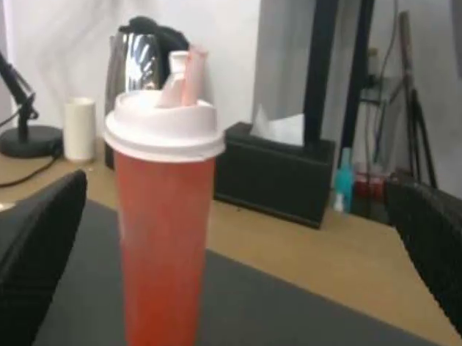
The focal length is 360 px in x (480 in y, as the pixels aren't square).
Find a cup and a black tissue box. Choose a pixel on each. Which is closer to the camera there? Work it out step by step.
Cup: pixel (80, 110), depth ≈ 74.7 cm
Black tissue box: pixel (270, 177), depth ≈ 61.6 cm
Depths: 61.6 < 74.7
Closer to the camera: black tissue box
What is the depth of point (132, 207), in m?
0.24
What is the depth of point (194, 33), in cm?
77.3
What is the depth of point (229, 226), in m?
0.59
